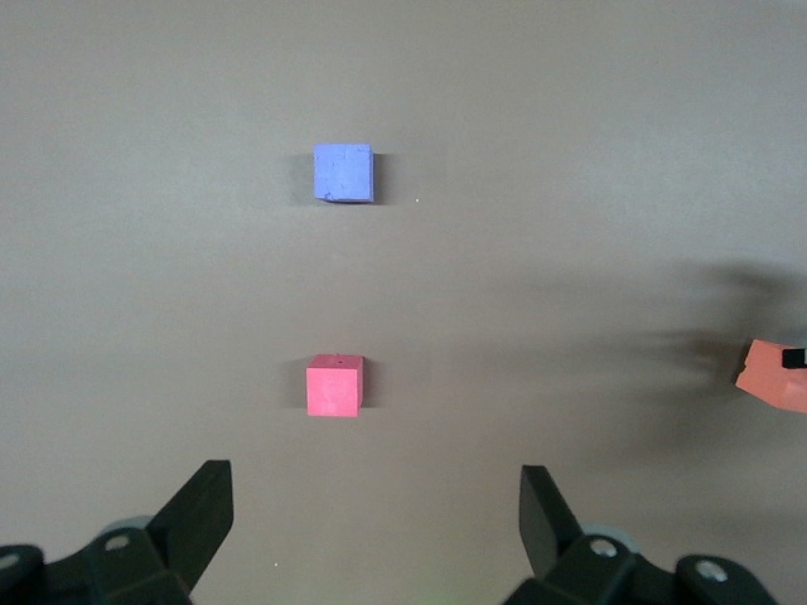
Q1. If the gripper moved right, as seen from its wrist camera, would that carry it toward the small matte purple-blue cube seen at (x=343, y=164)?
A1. no

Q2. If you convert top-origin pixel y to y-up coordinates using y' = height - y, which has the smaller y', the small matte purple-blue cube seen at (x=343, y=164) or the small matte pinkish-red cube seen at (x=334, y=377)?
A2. the small matte pinkish-red cube

